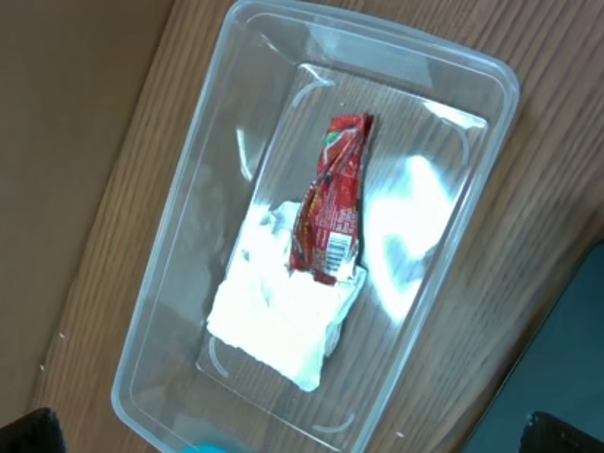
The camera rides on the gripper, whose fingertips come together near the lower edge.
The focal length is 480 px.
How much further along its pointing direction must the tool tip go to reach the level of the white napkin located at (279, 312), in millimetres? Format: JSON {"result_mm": 265}
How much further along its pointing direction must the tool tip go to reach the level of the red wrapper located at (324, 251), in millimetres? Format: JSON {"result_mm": 256}
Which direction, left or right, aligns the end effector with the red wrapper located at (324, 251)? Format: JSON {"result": "right"}
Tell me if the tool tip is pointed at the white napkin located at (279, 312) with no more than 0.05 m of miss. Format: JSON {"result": false}
